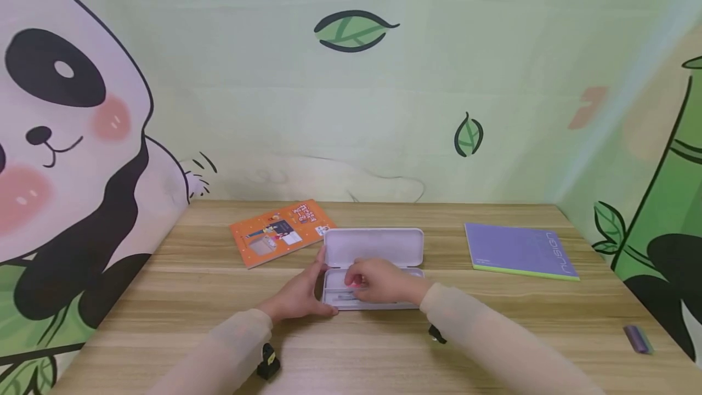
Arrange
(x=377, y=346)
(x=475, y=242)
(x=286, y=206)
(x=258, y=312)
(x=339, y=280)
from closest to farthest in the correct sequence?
(x=258, y=312)
(x=377, y=346)
(x=339, y=280)
(x=475, y=242)
(x=286, y=206)

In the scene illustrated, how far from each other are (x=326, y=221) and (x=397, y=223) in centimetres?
17.8

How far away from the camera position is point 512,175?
0.721 meters

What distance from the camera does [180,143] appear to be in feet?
2.158

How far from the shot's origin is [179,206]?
0.746m

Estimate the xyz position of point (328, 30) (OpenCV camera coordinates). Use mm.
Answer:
(-45, -311, 476)

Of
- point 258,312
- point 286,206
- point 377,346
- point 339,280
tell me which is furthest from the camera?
point 286,206

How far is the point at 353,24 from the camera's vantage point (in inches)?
18.51

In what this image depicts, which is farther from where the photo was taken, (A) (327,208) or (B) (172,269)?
(A) (327,208)

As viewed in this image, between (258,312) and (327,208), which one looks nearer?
(258,312)

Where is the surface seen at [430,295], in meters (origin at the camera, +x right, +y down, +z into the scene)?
(0.106, 0.155, 0.404)

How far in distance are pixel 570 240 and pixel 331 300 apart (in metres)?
0.585

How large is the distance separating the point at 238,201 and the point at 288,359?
1.596 ft

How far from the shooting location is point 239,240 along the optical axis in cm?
65.3

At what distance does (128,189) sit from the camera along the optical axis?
0.559 meters

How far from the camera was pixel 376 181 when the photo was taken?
74.4 centimetres

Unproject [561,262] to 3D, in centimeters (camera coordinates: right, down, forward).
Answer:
(45.0, 15.7, 62.0)

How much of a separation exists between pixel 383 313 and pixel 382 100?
0.457 metres

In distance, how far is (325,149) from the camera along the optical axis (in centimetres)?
66.3

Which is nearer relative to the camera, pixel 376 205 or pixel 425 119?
pixel 425 119

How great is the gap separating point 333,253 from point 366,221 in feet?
0.564

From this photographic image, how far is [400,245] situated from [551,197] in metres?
0.496

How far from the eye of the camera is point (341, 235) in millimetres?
587
